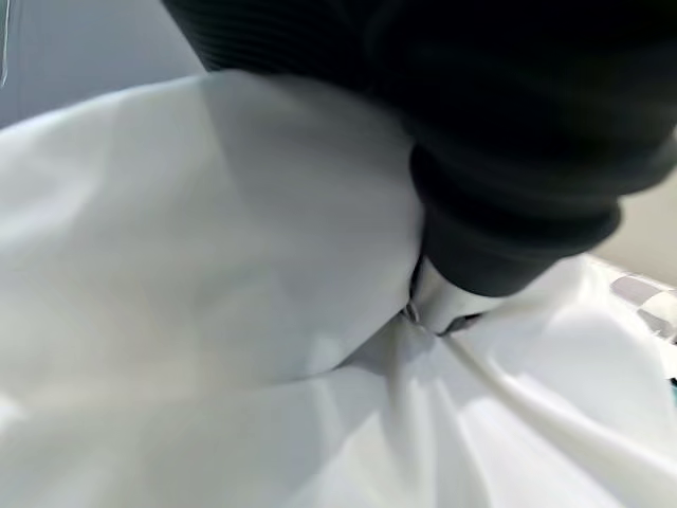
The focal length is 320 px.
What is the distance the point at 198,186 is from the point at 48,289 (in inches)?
2.67

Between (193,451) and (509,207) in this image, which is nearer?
(509,207)

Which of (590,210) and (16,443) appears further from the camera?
(16,443)

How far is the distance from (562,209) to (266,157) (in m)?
0.09

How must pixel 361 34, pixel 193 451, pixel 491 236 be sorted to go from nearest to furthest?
pixel 361 34, pixel 491 236, pixel 193 451

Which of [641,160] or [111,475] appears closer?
[641,160]

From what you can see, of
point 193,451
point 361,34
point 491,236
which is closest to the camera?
point 361,34

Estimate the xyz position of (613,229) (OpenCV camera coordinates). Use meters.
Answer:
(0.074, -0.010, 0.089)

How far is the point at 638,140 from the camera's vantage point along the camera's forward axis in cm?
6.1

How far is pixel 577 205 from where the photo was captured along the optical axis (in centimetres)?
7.7

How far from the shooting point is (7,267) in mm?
113

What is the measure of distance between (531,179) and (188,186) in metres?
0.11

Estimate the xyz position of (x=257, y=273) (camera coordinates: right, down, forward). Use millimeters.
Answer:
(-35, 4, 123)

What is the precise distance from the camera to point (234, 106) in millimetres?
111

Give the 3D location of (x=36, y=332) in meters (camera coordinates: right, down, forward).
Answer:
(-0.115, 0.026, 0.118)

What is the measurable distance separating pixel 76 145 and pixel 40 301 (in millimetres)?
58

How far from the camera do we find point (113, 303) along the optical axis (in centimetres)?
12.2

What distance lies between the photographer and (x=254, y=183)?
0.11 m

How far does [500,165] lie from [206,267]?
0.341 feet

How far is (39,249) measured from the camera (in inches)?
4.45

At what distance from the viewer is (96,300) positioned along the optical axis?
0.395 feet

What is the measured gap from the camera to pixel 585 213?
82 millimetres

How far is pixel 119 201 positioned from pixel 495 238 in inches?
4.89
